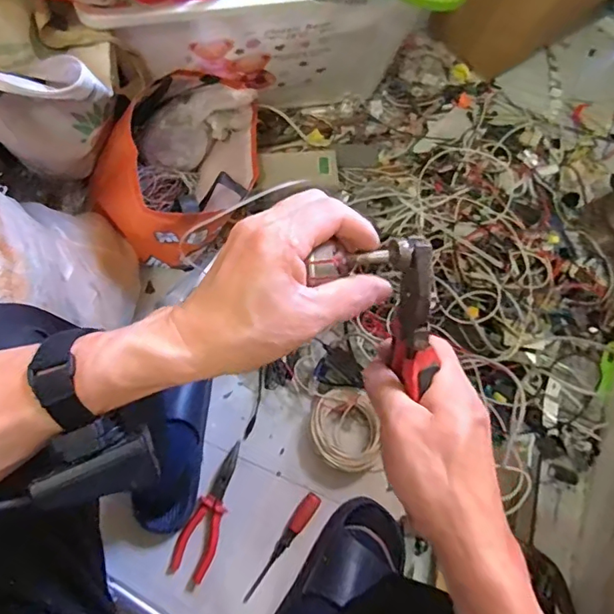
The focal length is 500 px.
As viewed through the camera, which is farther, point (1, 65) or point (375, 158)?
point (375, 158)

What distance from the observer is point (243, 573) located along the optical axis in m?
0.77

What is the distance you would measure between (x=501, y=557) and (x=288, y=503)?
20.39 inches

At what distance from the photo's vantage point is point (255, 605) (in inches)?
30.10

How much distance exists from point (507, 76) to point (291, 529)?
2.954ft

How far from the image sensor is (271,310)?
276mm

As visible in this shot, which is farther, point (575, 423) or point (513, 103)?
point (513, 103)

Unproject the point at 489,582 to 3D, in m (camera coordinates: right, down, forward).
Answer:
(0.093, 0.143, 0.310)

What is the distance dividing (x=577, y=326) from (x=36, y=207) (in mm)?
845

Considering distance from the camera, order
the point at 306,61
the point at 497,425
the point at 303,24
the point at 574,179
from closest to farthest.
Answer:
1. the point at 303,24
2. the point at 306,61
3. the point at 497,425
4. the point at 574,179

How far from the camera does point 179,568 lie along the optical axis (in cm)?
76.2

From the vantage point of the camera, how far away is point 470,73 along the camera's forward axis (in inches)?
37.83

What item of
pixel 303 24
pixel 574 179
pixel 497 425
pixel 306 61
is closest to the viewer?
pixel 303 24

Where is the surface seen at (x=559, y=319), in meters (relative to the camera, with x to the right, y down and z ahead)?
(0.393, 0.008, 0.879)

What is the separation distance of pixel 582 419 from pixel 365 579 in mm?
403

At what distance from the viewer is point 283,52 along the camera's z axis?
706 mm

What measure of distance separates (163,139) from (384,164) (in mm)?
390

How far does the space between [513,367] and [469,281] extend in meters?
0.14

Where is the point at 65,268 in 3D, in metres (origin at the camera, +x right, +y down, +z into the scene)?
(-0.301, -0.049, 0.576)

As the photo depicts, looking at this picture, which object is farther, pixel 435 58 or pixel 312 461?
pixel 435 58

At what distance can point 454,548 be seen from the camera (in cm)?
31.6

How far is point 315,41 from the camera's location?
2.305 feet

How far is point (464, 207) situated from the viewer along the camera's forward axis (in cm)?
85.7
